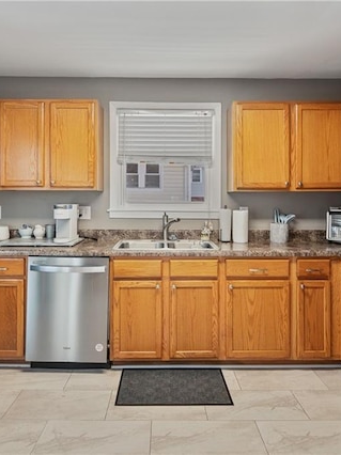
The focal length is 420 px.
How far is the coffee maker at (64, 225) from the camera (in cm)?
346.1
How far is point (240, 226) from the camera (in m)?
3.602
